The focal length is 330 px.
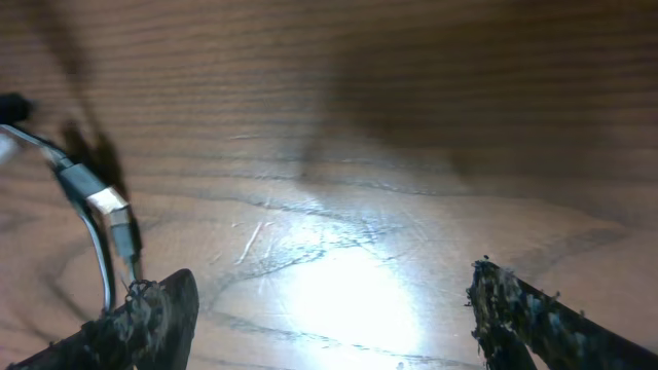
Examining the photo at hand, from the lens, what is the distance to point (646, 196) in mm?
121

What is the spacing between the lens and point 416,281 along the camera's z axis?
0.471 ft

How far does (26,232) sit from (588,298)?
0.894ft

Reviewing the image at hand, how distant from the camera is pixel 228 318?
16.6 cm

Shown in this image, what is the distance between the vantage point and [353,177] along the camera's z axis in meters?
0.140

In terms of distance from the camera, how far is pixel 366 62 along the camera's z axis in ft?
0.426

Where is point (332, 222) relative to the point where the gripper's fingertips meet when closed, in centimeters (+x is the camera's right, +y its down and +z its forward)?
(0.3, -1.8, 5.1)

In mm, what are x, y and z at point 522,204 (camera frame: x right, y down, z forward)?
(77, 8, 129)

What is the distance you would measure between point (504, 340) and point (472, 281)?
0.058 meters

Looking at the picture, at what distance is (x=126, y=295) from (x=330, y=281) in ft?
0.366

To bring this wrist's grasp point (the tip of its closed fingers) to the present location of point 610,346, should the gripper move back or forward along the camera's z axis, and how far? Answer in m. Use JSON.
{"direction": "back", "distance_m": 0.036}

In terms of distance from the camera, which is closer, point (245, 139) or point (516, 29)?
point (516, 29)

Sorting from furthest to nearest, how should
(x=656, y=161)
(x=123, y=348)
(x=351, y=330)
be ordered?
(x=351, y=330)
(x=656, y=161)
(x=123, y=348)

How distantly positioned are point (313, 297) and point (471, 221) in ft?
0.254

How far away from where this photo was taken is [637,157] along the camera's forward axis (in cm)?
11.9

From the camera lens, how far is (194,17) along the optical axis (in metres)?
0.139

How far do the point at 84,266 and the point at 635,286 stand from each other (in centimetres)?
25.3

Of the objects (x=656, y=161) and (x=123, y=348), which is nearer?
(x=123, y=348)

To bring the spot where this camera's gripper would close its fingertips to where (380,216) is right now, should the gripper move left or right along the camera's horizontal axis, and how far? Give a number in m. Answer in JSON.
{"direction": "right", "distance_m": 0.023}

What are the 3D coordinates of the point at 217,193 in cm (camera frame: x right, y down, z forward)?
(-5.0, 0.5, 15.3)

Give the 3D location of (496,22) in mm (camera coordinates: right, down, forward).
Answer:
(61, -58, 119)

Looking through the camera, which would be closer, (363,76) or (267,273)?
(363,76)

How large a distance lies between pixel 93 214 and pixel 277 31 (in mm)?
131

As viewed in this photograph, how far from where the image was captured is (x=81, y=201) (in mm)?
168

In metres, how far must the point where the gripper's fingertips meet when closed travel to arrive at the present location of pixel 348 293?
0.059

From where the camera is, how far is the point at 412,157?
134 mm

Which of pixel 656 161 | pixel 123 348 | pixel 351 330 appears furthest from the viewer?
pixel 351 330
